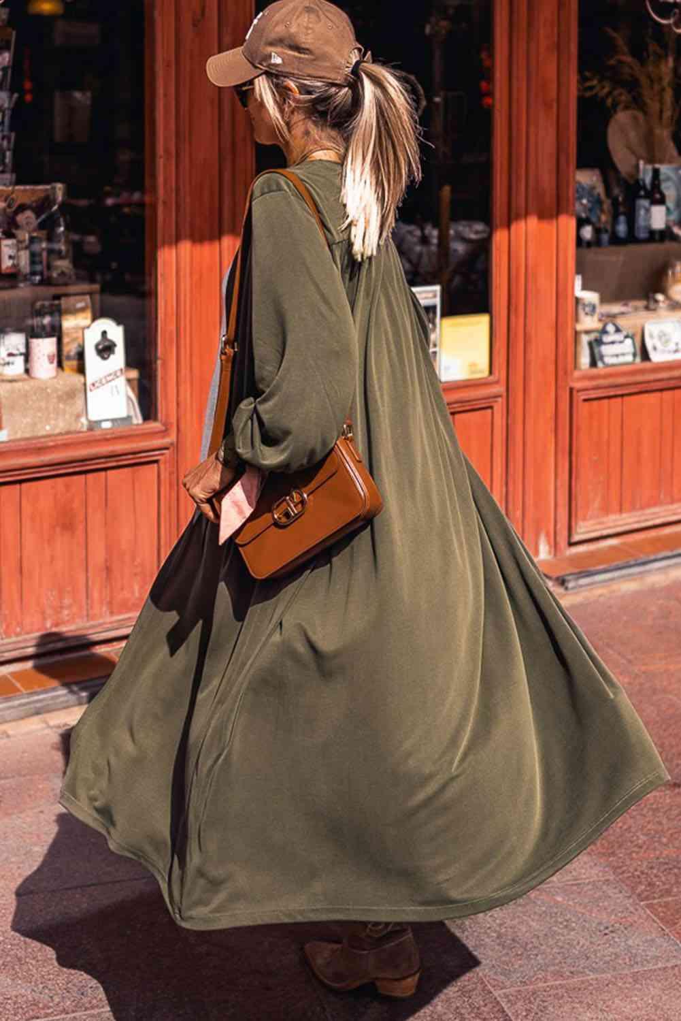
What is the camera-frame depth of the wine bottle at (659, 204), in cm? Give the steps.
Edge pixels: (658, 168), (658, 241)
True size parallel to the image plane ≈ 31.6 cm
Size in pixels = 241 − 168 = 73 px
Focal length ≈ 1640 px
Distance from the camera = focal length × true size ÷ size in pixels = 1640 × 31.6 ÷ 73 = 709.9 cm
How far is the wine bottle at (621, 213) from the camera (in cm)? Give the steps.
Edge pixels: (620, 190), (620, 242)
True size parallel to the image plane ≈ 21.9 cm
Size in pixels = 242 − 190 = 52 px
Distance from the camera = focal length × true size ÷ size in pixels = 1640 × 21.9 ÷ 52 = 690.7 cm
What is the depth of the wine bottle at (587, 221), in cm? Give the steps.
Edge pixels: (583, 200), (583, 247)
True size parallel to the image plane ≈ 19.3 cm
Size in pixels = 247 − 200 = 47 px
Distance from the camera = focal length × true size ÷ size in pixels = 1640 × 19.3 ÷ 47 = 673.4 cm
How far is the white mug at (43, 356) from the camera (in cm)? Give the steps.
Edge pixels: (43, 337), (43, 380)
True size parallel to the image plane ≈ 14.6 cm
Size in pixels = 380 − 337 = 43 px
Distance from the camera = focal length × true size ÷ size in pixels = 1640 × 14.6 ÷ 43 = 556.8 cm
